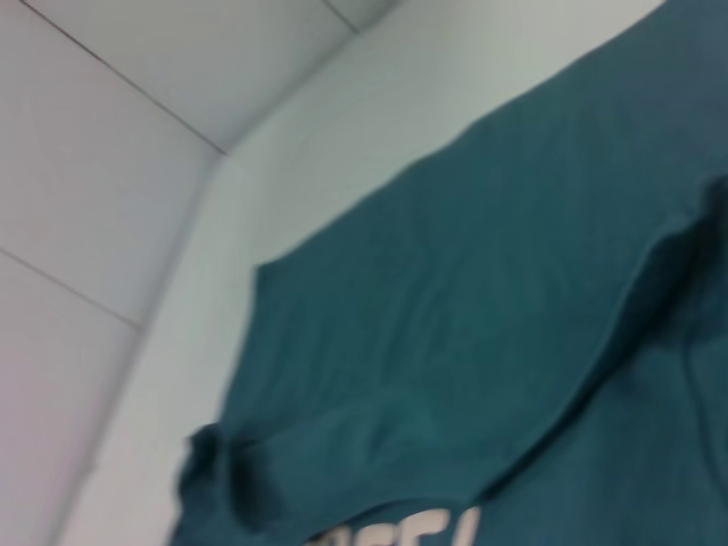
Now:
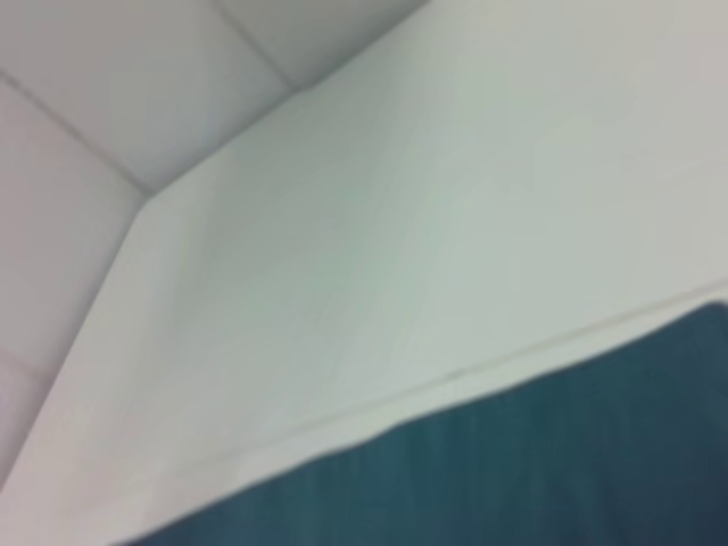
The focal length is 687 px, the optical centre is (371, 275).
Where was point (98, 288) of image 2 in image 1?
[187, 246]
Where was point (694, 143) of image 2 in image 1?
out of view
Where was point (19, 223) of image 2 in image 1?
[112, 185]
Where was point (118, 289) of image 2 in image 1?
[205, 244]
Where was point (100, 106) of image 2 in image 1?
[180, 68]
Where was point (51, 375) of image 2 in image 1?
[148, 327]
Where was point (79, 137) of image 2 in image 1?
[162, 101]
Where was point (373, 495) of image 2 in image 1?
[446, 389]
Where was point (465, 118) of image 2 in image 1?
[536, 27]
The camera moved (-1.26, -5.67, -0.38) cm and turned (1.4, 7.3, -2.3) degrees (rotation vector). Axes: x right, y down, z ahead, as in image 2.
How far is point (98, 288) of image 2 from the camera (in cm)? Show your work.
Same point in image 1: (187, 246)
Lens distortion: small
Without the rotation = (187, 246) rotated by (-1.4, -7.3, 2.3) degrees = (91, 252)
Parallax in y = 252 − 288 = -36 px
Pixels from centre = 252 − 275 = -23 px
Depth = (focal length × move down − pixels from centre × move ahead) / parallax = (687 × (-5.67) − (-23) × (-0.38)) / (-36) = (-3895.29 − 8.74) / (-36) = -3904.03 / (-36) = 108.4 cm
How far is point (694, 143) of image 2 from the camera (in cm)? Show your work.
Same point in image 1: out of view, so can't triangulate
Estimated depth ≈ 43.7 cm
